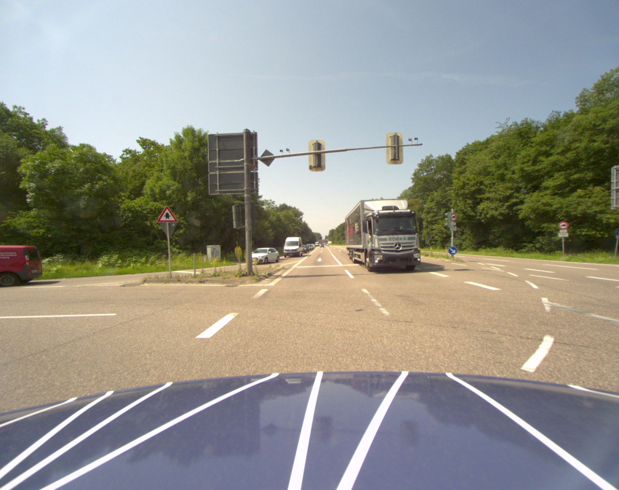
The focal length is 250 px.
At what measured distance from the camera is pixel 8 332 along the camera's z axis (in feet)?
17.6

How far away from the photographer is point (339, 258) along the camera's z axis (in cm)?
2523

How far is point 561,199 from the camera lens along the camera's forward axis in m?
22.6

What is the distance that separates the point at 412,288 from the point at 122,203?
77.9 feet

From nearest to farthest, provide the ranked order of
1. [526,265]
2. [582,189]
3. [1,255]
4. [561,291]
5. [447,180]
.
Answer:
[561,291] < [1,255] < [526,265] < [582,189] < [447,180]

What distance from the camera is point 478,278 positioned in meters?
9.79

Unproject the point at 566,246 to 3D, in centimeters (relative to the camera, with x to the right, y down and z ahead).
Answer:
(2835, 16, 2628)

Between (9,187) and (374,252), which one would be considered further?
(9,187)

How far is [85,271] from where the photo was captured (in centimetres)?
1550

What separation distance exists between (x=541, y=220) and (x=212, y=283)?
104ft

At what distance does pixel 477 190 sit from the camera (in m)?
36.0

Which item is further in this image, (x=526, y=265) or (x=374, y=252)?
(x=526, y=265)

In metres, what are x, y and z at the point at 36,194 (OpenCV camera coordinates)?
(-18.64, -3.44, 18.12)

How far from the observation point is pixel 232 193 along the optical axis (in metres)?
12.1

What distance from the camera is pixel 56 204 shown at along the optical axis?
1895 cm

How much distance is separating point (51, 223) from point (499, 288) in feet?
90.4

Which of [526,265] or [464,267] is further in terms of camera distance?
[526,265]

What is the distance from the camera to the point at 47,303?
816 centimetres

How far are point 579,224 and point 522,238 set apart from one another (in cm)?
517

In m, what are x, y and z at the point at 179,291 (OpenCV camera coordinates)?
(-4.78, 1.75, 9.55)

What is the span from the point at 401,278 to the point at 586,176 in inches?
1013

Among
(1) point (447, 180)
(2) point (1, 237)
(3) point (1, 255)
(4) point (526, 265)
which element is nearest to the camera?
(3) point (1, 255)

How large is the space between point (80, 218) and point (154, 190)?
900 cm
